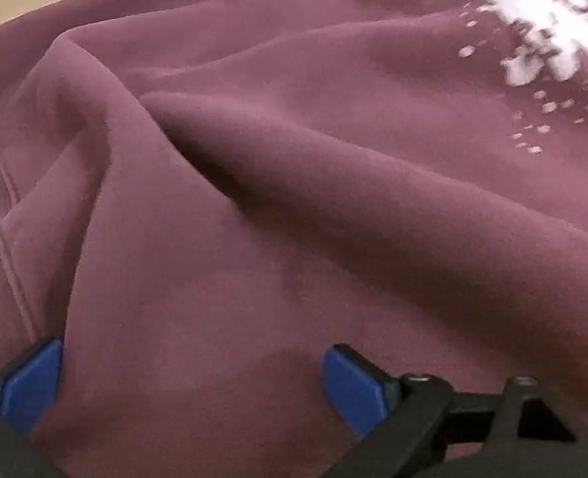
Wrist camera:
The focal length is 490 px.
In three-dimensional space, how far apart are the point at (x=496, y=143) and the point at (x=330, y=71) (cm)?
8.8
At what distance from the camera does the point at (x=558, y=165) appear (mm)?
197
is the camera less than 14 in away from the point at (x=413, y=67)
Yep
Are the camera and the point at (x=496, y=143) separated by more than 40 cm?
Nope
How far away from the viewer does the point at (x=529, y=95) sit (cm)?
21.8
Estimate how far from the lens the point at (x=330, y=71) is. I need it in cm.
23.2
